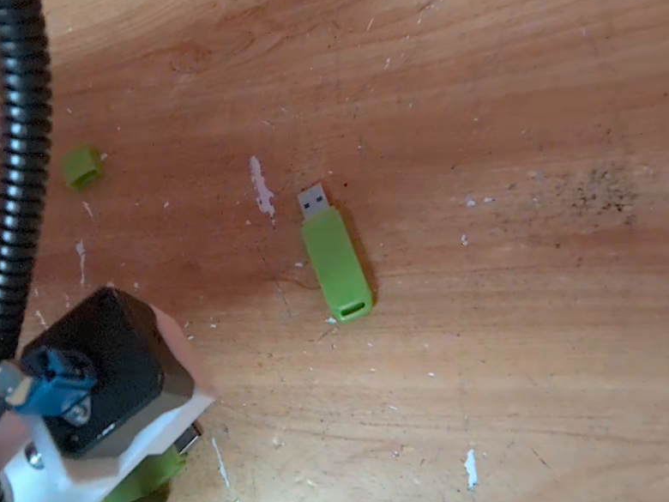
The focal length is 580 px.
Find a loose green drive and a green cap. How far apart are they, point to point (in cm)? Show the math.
Loose green drive: at (336, 265), depth ≈ 23.9 cm
Green cap: at (82, 167), depth ≈ 30.0 cm
Offset in the image plane ≈ 13.3 cm
Depth offset = 30.0 − 23.9 = 6.1 cm
Straight-line distance = √(offset in the image plane² + depth offset²) = √(13.3² + 6.1²) = 14.6 cm
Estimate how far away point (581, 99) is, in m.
0.221
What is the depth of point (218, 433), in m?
0.258
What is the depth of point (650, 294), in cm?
20.4
